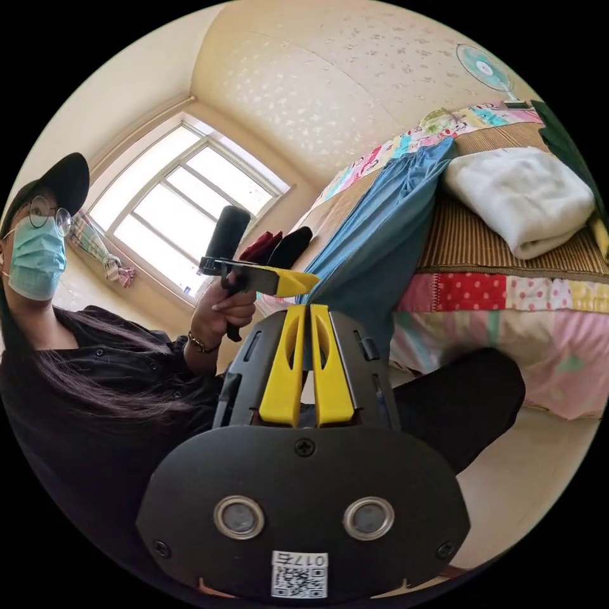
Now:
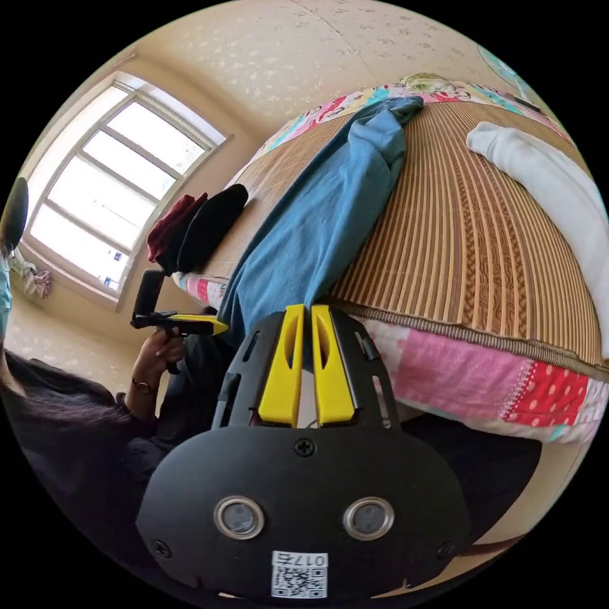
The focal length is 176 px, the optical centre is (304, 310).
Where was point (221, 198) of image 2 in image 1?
[293, 236]
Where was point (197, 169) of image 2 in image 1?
[268, 212]
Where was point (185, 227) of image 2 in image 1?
[267, 254]
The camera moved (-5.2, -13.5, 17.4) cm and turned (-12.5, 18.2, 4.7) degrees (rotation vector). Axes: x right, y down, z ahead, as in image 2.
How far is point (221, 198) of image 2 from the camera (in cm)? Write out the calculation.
In image 1: (293, 236)
Lens distortion: too large to triangulate
Depth ≈ 37.1 cm
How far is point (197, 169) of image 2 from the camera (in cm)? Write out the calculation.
In image 1: (268, 212)
Lens distortion: too large to triangulate
Depth ≈ 93.8 cm
